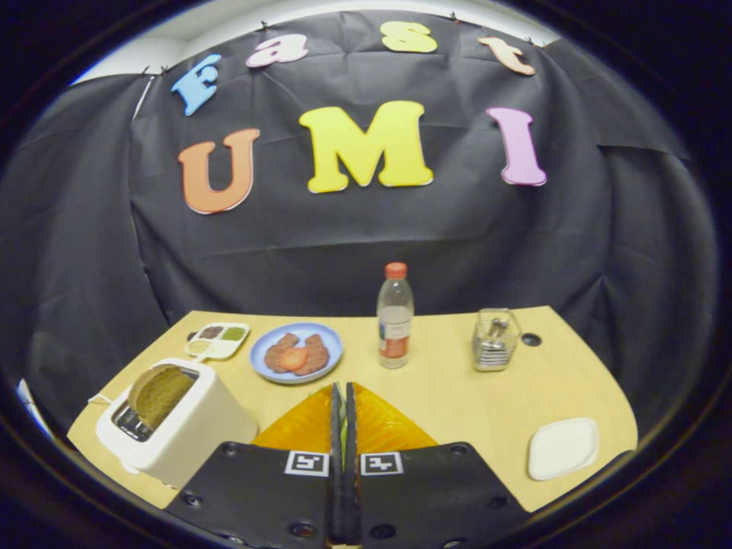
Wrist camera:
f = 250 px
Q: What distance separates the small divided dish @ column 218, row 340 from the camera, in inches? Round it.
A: 21 inches
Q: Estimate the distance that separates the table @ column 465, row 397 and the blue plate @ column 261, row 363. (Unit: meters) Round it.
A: 0.41 meters
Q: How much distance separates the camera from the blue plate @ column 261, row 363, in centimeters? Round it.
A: 47 centimeters
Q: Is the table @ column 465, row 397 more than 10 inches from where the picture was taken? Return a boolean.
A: true
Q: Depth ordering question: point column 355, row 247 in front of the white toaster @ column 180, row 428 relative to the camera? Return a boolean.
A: false
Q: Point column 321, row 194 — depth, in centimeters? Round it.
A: 68 centimeters
